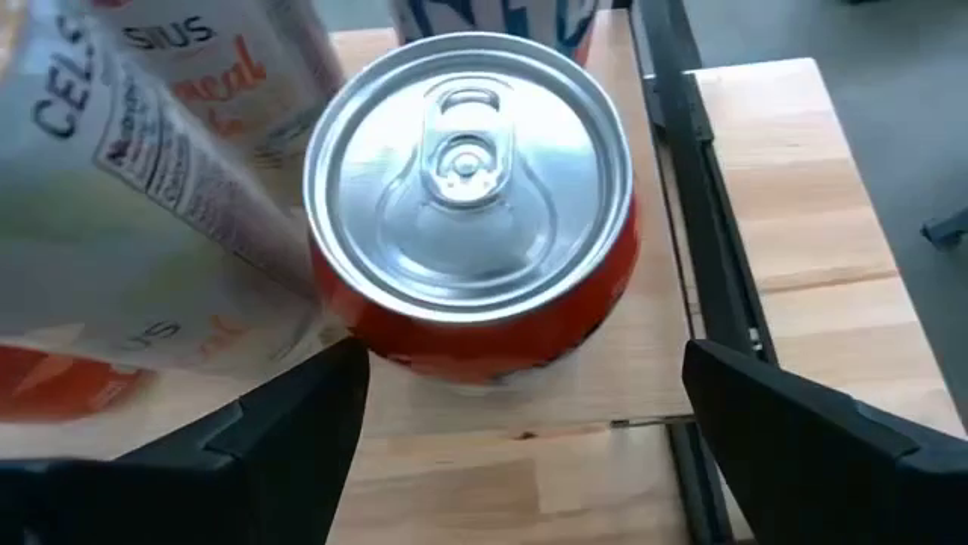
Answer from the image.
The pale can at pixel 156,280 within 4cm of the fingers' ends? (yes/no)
No
